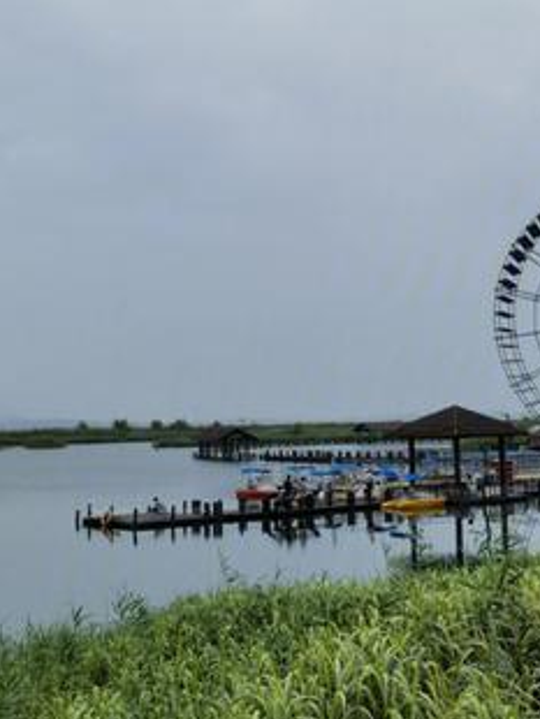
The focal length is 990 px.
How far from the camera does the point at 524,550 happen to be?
8195mm

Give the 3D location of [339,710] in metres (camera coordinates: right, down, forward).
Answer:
(0.30, 1.47, 4.35)

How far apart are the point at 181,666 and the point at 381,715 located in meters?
3.55

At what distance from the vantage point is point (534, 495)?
34.2 meters

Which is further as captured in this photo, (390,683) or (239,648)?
(239,648)

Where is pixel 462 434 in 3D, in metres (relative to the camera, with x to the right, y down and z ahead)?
(4.48, 1.72, 23.08)

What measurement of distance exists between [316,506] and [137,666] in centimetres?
2561

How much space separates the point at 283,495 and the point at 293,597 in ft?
79.4

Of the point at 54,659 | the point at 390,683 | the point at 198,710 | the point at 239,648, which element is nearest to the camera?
the point at 390,683

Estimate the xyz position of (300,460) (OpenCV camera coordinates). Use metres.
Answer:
(2.01, 6.39, 64.80)

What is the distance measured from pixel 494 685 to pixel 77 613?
302 inches

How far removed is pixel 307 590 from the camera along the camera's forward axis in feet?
36.3

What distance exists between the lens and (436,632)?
5273mm

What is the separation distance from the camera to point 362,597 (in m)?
9.37

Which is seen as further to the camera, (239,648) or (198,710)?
(239,648)

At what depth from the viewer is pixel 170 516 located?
31.8 metres

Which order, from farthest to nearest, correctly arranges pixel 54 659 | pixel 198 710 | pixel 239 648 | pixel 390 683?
1. pixel 54 659
2. pixel 239 648
3. pixel 198 710
4. pixel 390 683

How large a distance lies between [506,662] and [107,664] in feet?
20.1

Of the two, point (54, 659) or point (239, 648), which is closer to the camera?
point (239, 648)

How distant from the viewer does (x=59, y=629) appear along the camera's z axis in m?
11.8

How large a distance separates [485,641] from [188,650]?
15.4 ft

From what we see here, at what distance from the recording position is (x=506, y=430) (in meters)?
23.5

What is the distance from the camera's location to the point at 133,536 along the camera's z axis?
100 ft
